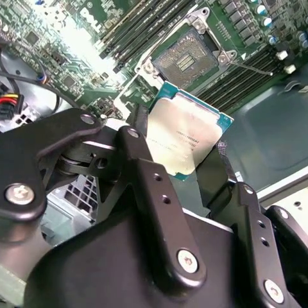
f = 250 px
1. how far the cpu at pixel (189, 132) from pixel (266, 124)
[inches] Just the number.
6.6
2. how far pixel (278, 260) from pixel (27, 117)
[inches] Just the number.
13.6
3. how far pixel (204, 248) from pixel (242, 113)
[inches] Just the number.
10.6
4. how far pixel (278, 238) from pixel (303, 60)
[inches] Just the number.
10.4
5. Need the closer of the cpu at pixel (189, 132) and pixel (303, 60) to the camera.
cpu at pixel (189, 132)
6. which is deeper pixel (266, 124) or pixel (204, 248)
pixel (266, 124)
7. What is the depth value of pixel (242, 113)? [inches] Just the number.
12.5
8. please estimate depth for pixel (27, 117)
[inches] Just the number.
13.4
